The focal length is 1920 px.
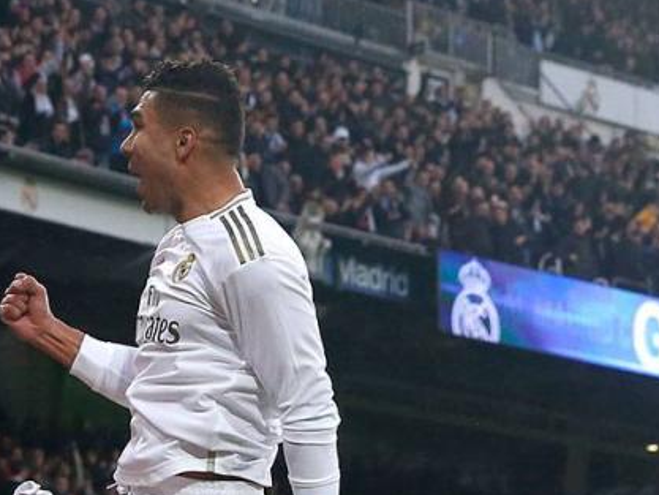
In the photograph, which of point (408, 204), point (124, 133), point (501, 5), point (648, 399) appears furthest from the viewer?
point (501, 5)

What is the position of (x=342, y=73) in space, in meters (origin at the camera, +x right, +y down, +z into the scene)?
(0.15, -2.12, 23.42)

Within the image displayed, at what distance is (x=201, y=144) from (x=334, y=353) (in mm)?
18860

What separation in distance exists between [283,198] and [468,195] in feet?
10.2

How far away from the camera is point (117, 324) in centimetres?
2232

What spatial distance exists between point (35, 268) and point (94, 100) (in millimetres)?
2994

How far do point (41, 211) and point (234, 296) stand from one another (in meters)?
13.0

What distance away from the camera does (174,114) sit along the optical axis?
445 centimetres

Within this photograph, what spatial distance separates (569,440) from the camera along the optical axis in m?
27.8

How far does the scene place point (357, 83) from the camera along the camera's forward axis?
23.0m

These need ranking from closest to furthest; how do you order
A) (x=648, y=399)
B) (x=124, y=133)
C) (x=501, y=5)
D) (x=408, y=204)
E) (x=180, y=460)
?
(x=180, y=460), (x=124, y=133), (x=408, y=204), (x=648, y=399), (x=501, y=5)

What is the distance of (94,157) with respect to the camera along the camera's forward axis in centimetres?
1720

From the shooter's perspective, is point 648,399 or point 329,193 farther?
point 648,399

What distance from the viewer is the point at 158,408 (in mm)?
4365

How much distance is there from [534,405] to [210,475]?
22.2 metres

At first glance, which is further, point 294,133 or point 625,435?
point 625,435

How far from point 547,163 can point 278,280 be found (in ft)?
65.7

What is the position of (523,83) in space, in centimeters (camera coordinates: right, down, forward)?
(300, -254, 2980)

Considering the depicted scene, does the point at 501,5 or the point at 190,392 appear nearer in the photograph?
the point at 190,392

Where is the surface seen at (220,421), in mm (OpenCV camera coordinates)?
(-244, 390, 4304)

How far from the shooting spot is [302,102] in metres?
20.5

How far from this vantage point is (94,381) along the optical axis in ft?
15.5

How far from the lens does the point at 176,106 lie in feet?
14.6
